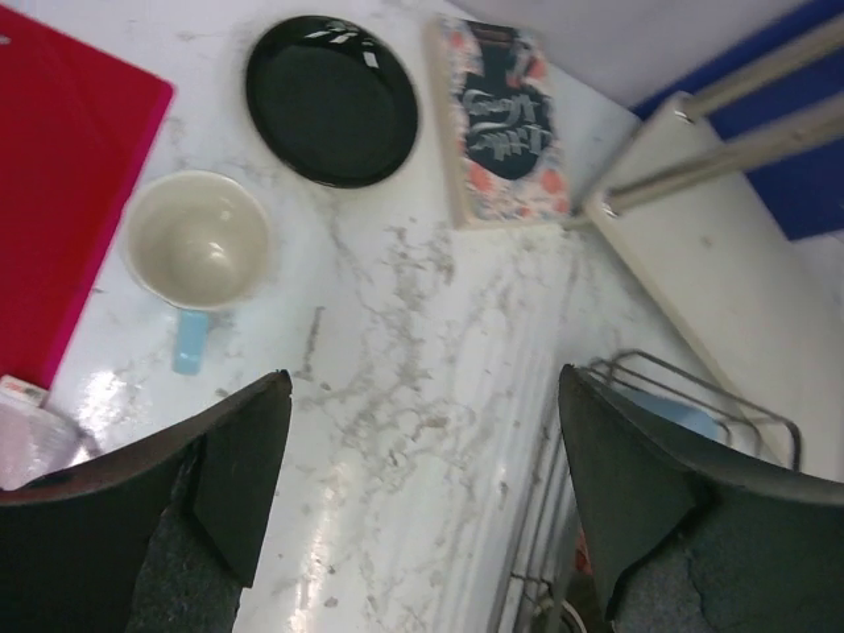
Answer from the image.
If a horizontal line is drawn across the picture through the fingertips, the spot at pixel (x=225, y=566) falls below it.
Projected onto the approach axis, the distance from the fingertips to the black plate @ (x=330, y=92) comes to 0.34m.
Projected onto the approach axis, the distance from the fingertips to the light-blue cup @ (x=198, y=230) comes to 0.21m.
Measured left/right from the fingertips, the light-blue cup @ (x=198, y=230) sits 0.17m left.
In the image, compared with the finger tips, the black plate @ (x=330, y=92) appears higher.
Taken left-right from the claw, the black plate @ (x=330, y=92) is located 0.08m left.
